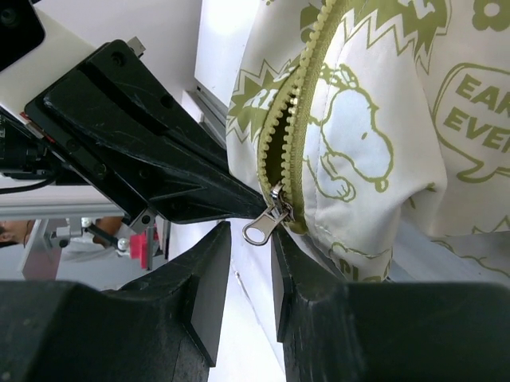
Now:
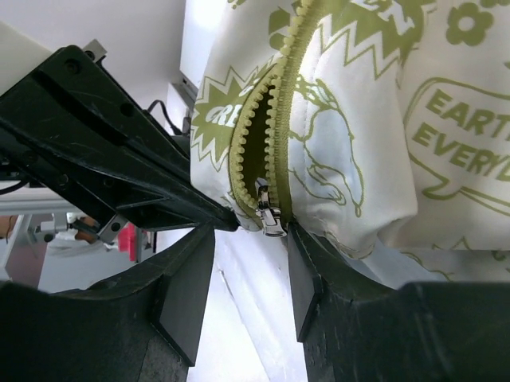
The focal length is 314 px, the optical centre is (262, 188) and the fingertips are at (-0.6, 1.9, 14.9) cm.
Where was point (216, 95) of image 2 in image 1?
[251, 86]
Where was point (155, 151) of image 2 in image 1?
[194, 141]
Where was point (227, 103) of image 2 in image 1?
[261, 89]
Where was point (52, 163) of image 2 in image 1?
[92, 152]
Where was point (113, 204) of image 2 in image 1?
[147, 196]
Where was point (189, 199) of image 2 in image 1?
[228, 187]
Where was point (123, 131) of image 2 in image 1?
[164, 122]
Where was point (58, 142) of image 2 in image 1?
[103, 130]
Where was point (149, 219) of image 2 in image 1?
[180, 212]
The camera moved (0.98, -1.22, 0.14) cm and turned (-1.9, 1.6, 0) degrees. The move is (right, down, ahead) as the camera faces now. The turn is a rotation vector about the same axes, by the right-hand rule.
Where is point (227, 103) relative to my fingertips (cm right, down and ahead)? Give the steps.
Same point in image 1: (261, 89)
Lens distortion: small
Corrected for the turn = (261, 89) rotated by (1.9, -1.6, 0) degrees = (252, 77)
Shift in y = 77 - 103 = -26 px
Pixels from centre = 77 - 188 = -111 px
Depth = (focal length * move down - pixels from centre * move ahead) / shift = (314 * (-1.22) - (-111) * 0.14) / (-26) = (-383.08 - (-15.54)) / (-26) = -367.54 / (-26) = 14.1 cm
Right of the camera = (x - centre x) * depth / focal length = (227 - 262) * 14.1 / 314 = -1.6 cm
Down from the camera = (y - centre y) * depth / focal length = (103 - 188) * 14.1 / 314 = -3.8 cm
From the fingertips = (right, down, depth) - fingertips = (-1.6, -3.8, 14.1) - (-0.6, 1.9, 14.9) = (-1.0, -5.7, -0.8) cm
Would closing now pinch that exact spot? no
